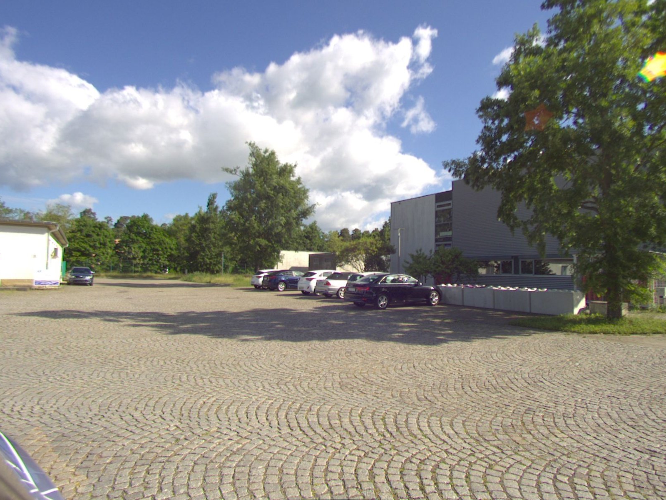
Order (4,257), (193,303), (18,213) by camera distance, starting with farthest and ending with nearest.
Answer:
1. (18,213)
2. (4,257)
3. (193,303)

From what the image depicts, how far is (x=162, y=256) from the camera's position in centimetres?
7696

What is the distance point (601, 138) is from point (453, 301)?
10536 millimetres

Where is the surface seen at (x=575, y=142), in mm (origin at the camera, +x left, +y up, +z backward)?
(-5736, 2471, -9652)

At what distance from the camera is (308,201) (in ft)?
127

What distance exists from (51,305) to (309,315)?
39.0ft

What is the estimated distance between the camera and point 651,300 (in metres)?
11.1

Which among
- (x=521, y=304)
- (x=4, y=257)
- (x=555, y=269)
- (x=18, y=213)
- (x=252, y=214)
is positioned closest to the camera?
(x=521, y=304)

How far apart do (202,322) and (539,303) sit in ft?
39.2

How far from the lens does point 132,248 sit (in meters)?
75.2

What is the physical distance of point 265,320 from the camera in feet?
47.3

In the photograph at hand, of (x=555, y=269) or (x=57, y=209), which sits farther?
(x=57, y=209)

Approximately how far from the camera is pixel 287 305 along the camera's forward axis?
66.2ft

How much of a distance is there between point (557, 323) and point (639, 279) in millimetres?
2413

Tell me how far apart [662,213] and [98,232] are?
81.3 m

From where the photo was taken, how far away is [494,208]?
29.9 metres

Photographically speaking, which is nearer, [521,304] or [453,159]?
[453,159]

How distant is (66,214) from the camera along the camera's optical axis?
70.8 m

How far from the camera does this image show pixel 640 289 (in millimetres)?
11180

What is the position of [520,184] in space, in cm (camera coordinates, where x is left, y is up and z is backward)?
(-581, 197, -1268)

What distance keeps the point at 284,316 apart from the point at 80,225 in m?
73.4

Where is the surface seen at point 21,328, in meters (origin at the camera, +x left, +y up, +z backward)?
(8.44, -2.07, -11.52)

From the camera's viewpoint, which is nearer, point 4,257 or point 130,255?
point 4,257
